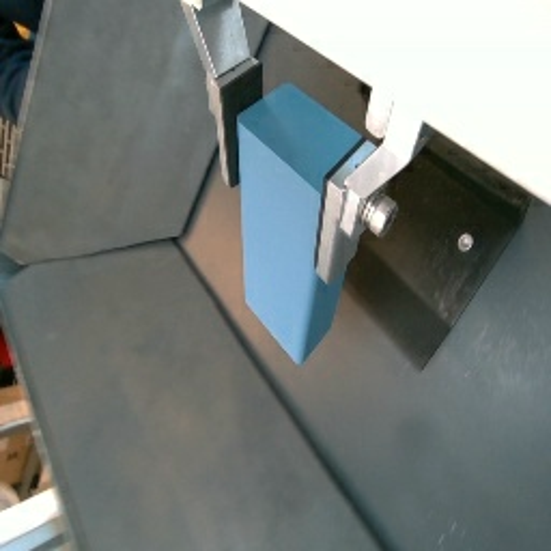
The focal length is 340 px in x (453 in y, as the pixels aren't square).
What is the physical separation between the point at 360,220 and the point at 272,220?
4.8 cm

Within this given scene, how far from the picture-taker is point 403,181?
28.2 centimetres

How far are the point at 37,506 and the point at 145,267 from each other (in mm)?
222

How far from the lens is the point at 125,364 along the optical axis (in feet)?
1.212

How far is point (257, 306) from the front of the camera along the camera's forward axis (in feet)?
0.655

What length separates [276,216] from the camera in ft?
0.466

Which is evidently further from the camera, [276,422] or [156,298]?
[156,298]

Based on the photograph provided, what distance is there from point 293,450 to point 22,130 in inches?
16.16

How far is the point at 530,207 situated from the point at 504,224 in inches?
0.77

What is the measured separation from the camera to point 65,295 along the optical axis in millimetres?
413

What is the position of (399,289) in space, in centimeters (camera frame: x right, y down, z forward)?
(10.7, 0.9, 27.7)

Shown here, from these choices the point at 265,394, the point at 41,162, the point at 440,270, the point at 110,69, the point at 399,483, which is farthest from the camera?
the point at 41,162

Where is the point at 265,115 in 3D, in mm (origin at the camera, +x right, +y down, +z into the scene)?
(-1, -48, 135)

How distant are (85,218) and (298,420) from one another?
1.065 feet

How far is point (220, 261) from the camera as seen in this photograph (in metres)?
0.407

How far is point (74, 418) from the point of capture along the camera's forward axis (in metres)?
0.344

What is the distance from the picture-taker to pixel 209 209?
41.7cm

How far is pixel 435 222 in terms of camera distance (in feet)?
0.878

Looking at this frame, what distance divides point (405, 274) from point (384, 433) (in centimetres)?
10.7

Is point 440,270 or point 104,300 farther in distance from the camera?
point 104,300

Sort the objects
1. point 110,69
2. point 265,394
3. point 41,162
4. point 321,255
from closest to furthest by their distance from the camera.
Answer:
point 321,255
point 265,394
point 110,69
point 41,162

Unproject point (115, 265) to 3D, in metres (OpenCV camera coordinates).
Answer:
(-0.200, -0.009, 0.433)

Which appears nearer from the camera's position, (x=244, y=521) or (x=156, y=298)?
(x=244, y=521)
